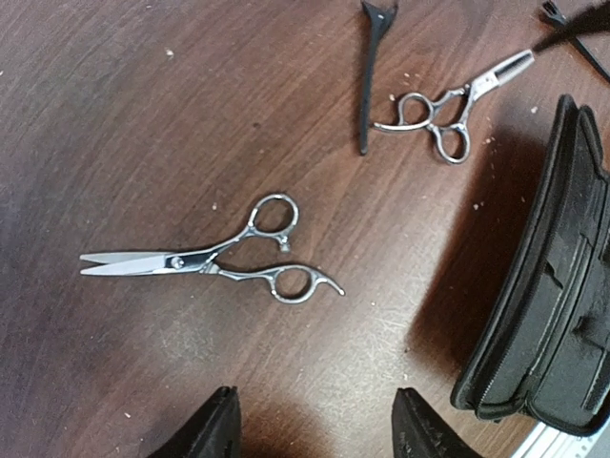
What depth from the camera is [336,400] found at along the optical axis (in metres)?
0.190

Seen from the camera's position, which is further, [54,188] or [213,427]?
[54,188]

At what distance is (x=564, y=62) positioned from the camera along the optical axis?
0.664ft

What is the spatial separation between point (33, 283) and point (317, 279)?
0.206 metres

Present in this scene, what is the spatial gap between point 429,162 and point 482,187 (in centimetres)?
4.3

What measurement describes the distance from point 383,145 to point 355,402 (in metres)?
0.165

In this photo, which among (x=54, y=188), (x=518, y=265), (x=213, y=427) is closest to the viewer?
(x=213, y=427)

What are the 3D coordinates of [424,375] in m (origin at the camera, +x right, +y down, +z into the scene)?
(0.075, 0.092, 0.194)

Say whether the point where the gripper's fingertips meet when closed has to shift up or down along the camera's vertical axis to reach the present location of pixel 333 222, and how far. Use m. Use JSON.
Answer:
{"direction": "up", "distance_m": 0.062}

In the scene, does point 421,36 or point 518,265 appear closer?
point 518,265

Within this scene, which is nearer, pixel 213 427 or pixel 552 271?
pixel 213 427

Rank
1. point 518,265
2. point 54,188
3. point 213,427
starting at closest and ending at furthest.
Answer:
point 213,427 → point 518,265 → point 54,188

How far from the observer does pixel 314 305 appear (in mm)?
187

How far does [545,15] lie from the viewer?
20.1 centimetres

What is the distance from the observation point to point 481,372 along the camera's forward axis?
0.481ft

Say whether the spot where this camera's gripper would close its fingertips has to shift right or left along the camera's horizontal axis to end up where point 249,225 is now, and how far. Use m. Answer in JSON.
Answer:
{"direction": "left", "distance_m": 0.038}

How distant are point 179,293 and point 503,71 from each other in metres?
0.281

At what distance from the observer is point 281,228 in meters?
0.185

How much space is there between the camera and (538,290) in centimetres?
17.3

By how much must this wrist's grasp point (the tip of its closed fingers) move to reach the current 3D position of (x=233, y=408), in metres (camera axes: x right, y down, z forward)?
(-0.027, 0.003, 0.000)

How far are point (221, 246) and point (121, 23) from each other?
18.8cm

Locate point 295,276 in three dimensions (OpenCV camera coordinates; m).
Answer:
(-0.010, 0.022, 0.186)

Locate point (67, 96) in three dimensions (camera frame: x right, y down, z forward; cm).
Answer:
(-17.9, -10.3, 17.1)

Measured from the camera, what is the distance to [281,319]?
18.6 cm

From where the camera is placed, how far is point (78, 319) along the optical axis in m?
0.175

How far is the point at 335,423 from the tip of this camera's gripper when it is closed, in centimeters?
12.0

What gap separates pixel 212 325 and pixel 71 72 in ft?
0.700
